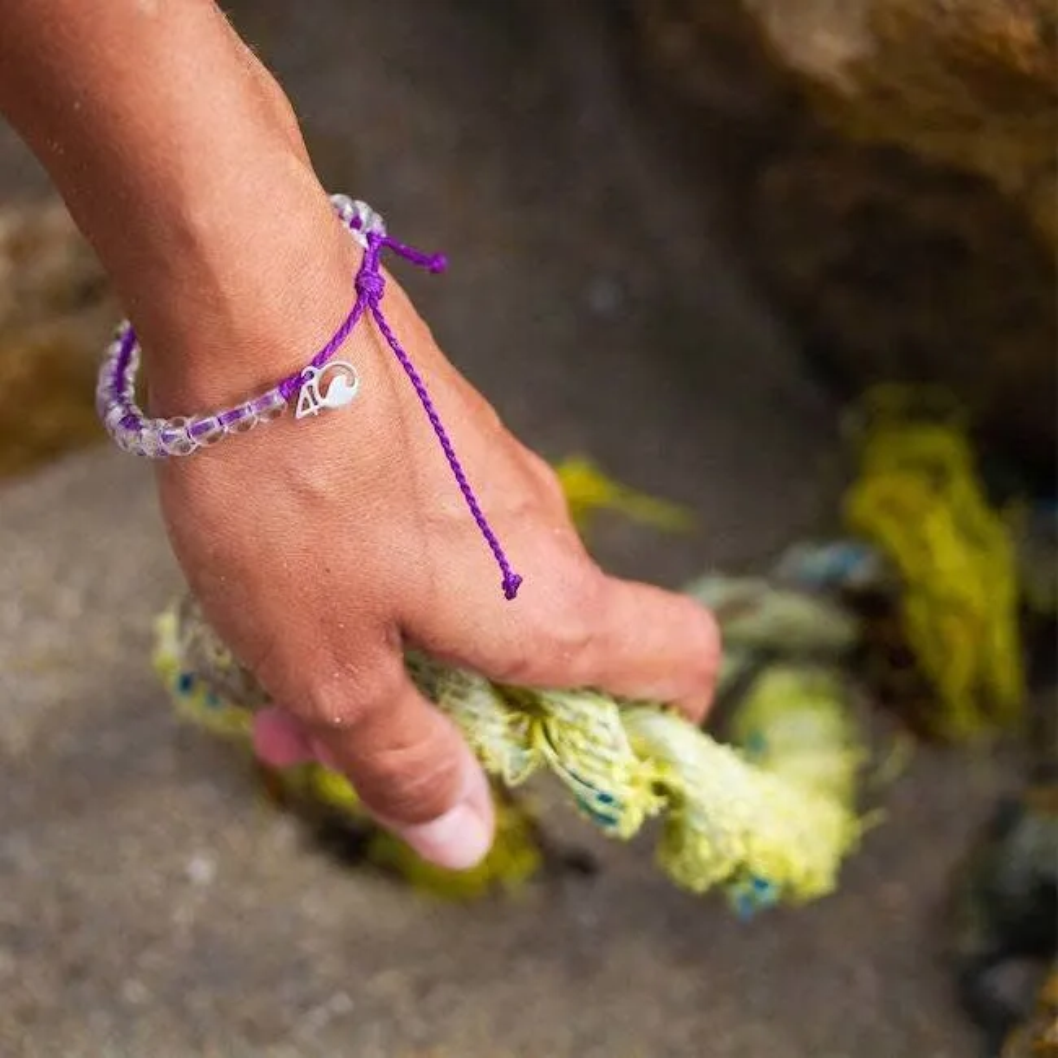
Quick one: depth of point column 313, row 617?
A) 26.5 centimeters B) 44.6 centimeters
B
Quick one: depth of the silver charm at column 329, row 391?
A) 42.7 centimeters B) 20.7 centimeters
A
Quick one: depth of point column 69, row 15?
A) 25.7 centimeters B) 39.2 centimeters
B
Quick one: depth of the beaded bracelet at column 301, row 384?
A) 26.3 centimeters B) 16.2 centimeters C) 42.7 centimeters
C
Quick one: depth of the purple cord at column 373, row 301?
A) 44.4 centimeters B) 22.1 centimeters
A
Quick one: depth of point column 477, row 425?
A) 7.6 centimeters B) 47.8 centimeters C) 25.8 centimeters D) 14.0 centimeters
B
